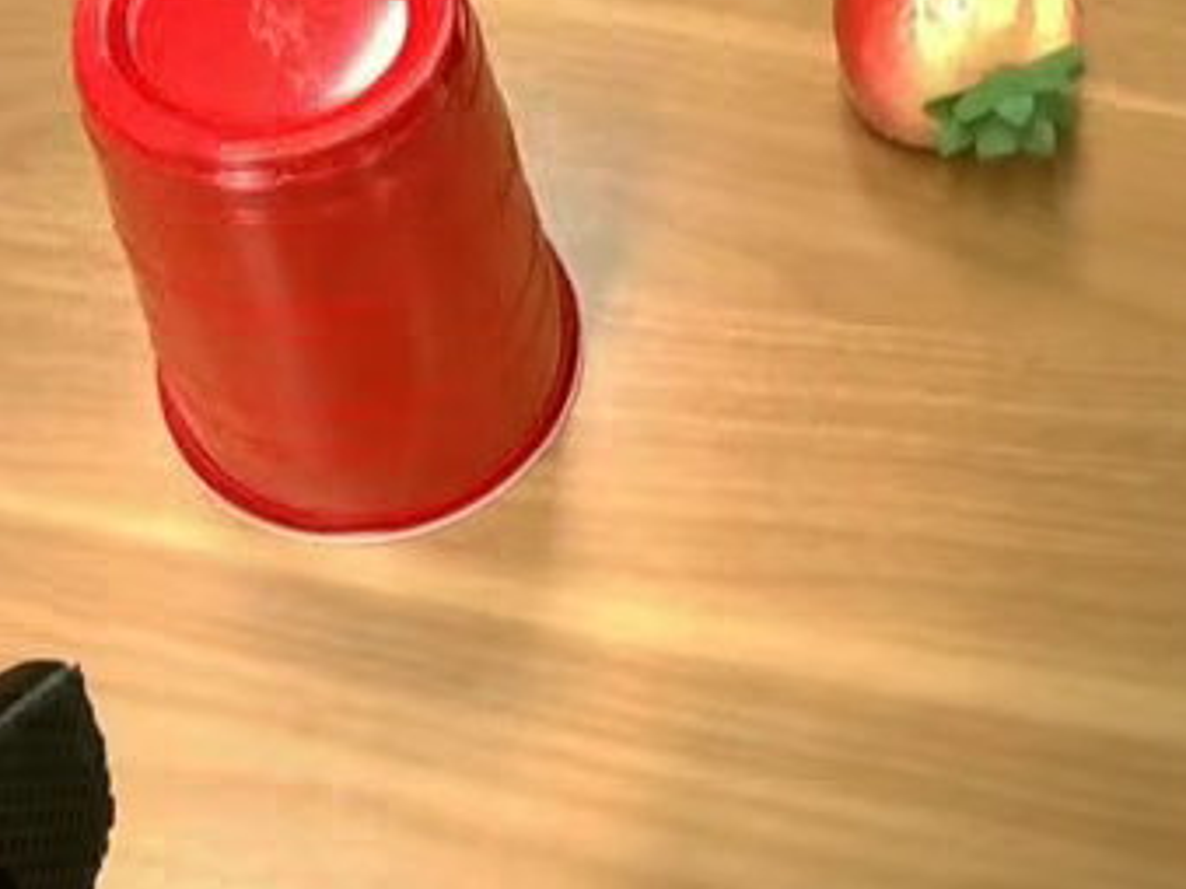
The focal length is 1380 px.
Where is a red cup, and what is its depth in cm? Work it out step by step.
Location: (341, 253)
Edges: (126, 260), (514, 155)
Apparent size = √((514 - 126)² + (260 - 155)²) = 402 px
Actual size ≈ 6.9 cm
Depth = focal length × actual size / apparent size = 1380 × 6.9 / 402 = 23.7 cm
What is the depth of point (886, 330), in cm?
32.7
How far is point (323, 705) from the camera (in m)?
0.27
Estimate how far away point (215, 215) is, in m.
0.21
